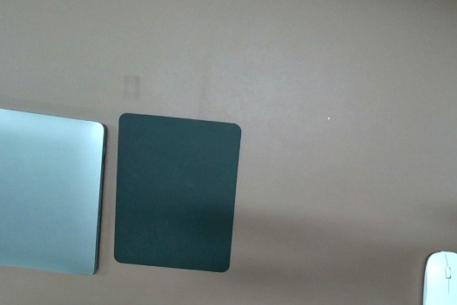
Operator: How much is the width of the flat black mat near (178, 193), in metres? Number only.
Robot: 0.161
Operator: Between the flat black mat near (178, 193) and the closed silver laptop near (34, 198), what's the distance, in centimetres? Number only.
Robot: 19.0
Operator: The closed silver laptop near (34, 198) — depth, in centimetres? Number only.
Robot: 44.3
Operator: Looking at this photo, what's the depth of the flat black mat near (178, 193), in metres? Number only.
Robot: 0.456
